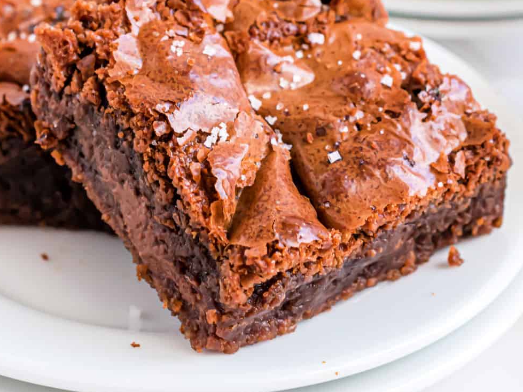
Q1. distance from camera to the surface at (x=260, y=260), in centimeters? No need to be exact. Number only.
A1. 28

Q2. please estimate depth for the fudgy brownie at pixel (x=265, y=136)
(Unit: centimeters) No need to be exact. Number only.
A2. 30

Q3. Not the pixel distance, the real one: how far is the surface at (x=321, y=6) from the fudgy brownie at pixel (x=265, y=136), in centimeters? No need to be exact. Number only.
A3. 4

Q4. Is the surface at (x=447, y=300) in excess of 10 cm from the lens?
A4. Yes

